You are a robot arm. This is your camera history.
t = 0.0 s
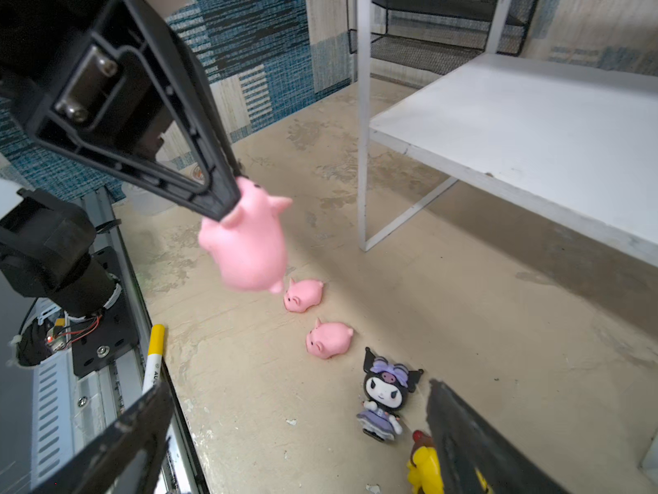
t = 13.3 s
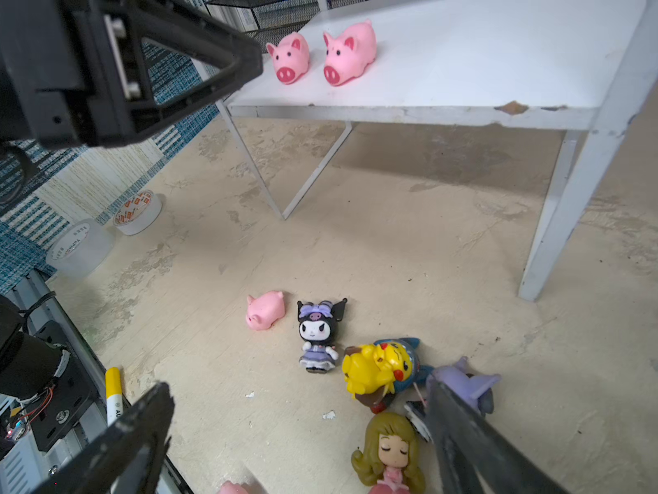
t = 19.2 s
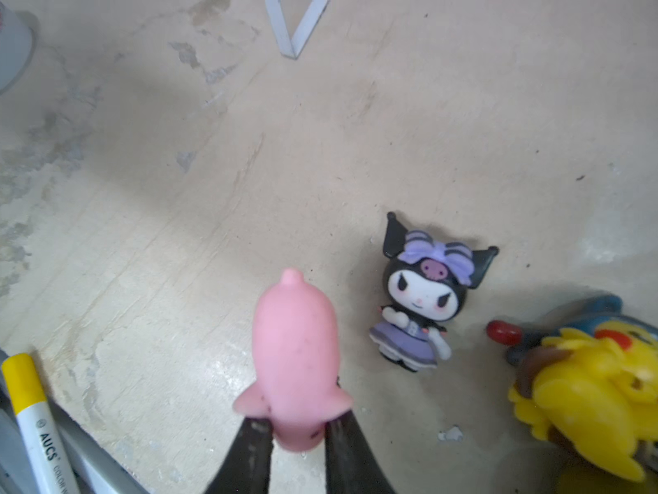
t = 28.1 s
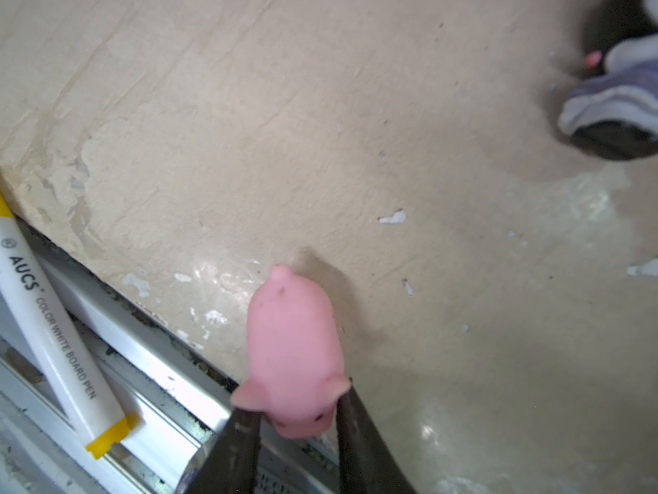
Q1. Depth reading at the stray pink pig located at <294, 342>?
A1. 9 cm.

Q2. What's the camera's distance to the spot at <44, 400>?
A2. 11 cm.

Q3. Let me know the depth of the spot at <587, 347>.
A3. 10 cm.

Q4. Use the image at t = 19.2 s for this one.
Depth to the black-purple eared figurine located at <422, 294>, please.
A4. 13 cm.

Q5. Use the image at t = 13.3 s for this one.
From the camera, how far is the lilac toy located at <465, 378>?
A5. 20 cm.

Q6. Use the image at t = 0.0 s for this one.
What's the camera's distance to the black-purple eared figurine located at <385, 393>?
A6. 24 cm.

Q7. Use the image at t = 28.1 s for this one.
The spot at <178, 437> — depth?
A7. 11 cm.

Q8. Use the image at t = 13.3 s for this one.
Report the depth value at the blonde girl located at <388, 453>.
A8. 19 cm.

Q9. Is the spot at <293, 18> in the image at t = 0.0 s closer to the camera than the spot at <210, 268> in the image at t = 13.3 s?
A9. No.

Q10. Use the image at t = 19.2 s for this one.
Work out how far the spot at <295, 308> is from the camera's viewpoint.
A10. 8 cm.

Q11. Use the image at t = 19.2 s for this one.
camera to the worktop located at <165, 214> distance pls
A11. 19 cm.

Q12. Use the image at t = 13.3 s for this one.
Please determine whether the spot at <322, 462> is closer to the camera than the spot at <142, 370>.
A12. Yes.

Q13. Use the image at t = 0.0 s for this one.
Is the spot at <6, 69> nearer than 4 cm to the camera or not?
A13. No.

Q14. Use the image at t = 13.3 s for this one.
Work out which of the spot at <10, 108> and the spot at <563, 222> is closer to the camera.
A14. The spot at <10, 108>.

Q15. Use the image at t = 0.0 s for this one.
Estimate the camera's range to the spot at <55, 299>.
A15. 29 cm.

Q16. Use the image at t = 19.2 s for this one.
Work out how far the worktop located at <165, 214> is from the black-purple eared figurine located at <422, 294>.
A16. 17 cm.

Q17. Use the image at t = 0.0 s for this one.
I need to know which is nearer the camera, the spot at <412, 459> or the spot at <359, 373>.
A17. The spot at <412, 459>.

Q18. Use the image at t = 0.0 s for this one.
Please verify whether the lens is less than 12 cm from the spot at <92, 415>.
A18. No.

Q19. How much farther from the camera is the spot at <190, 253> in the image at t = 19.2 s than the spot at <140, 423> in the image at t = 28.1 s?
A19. 7 cm.

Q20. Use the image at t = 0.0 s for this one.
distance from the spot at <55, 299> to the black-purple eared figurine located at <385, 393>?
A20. 38 cm.

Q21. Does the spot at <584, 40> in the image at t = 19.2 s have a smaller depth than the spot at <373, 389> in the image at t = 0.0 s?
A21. Yes.

